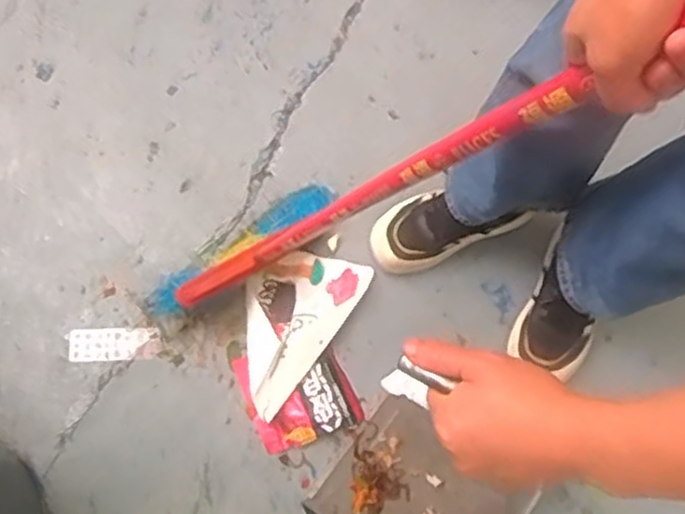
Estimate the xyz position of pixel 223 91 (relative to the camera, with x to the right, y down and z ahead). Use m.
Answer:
(-0.202, -0.281, 1.249)

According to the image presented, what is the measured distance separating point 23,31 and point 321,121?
0.557 meters

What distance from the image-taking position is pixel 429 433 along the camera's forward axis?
1.094 meters

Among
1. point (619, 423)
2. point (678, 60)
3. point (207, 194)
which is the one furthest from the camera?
point (207, 194)

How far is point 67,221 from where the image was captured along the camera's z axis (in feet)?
3.903

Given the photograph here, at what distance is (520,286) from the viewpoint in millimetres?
1145

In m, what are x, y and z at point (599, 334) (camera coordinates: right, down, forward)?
(0.384, 0.116, 1.137)

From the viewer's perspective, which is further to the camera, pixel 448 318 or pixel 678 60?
pixel 448 318

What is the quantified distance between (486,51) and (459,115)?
125 millimetres

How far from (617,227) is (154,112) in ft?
2.470

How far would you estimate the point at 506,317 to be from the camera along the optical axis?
1.139 meters

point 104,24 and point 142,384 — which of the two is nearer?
point 142,384

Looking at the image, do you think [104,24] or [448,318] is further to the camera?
[104,24]

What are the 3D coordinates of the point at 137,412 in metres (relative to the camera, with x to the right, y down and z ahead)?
(-0.310, 0.234, 1.109)

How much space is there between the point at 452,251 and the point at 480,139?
0.618 metres

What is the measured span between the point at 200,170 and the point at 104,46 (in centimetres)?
29.5

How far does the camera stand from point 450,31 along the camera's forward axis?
1.287 m

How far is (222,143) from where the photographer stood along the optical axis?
3.997 feet

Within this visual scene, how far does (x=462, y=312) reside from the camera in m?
1.134

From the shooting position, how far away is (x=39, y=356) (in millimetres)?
1116

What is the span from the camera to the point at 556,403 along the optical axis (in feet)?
1.434

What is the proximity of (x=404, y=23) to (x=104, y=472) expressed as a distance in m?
0.881

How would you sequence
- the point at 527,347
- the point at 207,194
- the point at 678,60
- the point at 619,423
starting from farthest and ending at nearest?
the point at 207,194, the point at 527,347, the point at 619,423, the point at 678,60
